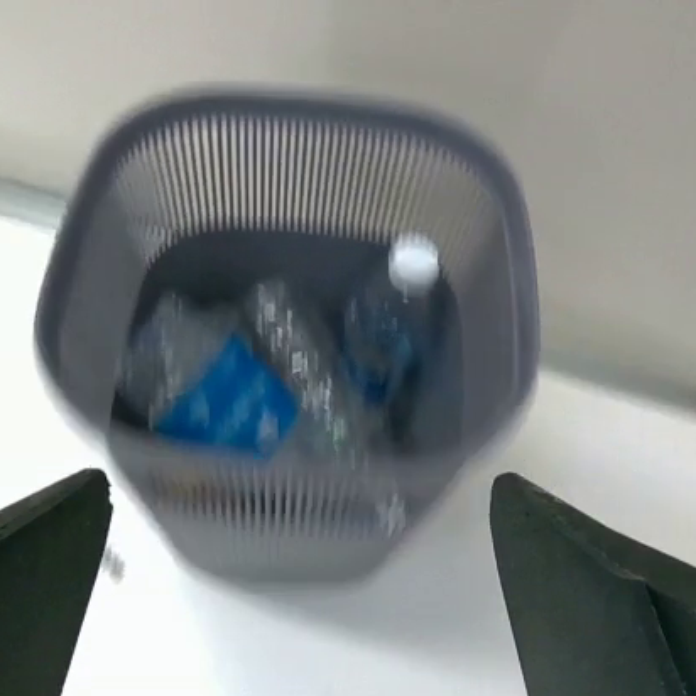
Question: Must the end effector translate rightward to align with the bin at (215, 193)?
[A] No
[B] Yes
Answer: A

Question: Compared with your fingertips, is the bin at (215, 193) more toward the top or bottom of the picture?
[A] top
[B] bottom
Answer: A

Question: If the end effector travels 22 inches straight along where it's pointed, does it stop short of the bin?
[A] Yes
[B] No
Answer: B

